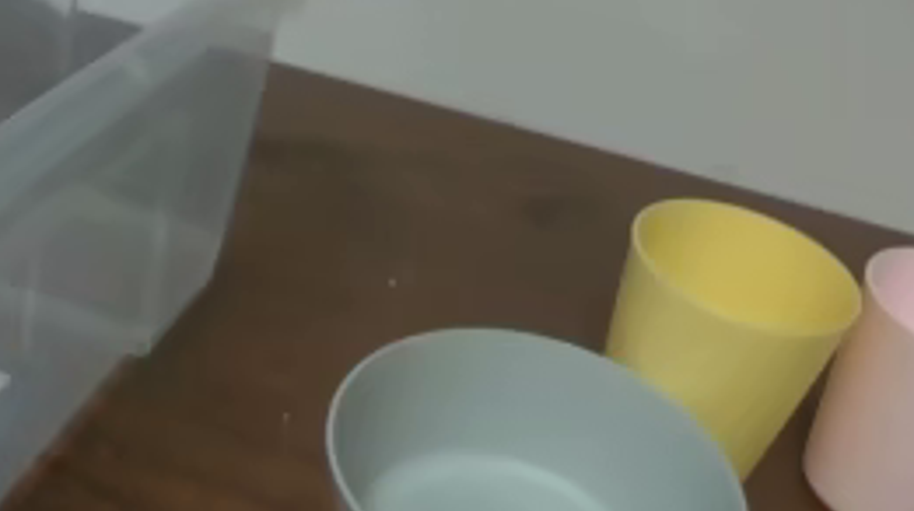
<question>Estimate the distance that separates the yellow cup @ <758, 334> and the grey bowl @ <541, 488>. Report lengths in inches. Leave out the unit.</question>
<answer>3.4</answer>
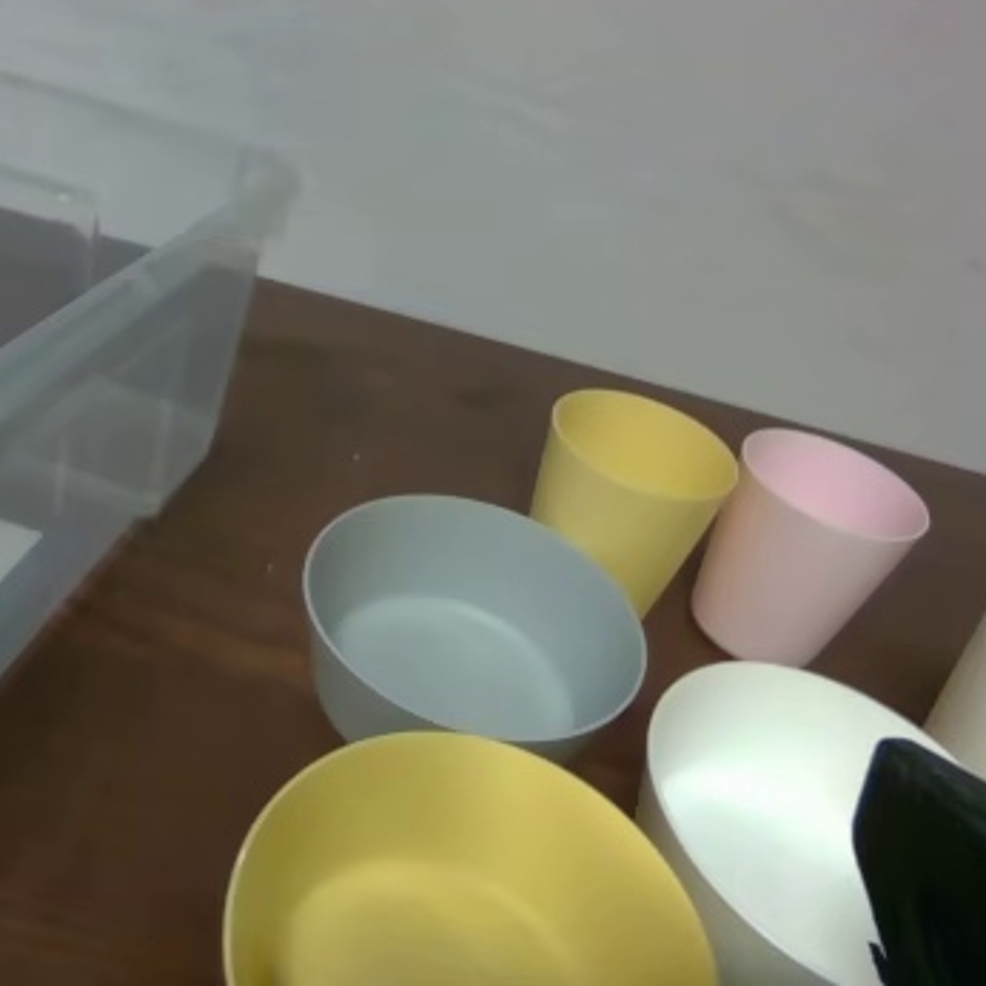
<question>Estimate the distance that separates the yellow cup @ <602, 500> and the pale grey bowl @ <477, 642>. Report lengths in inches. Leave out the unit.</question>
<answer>2.9</answer>
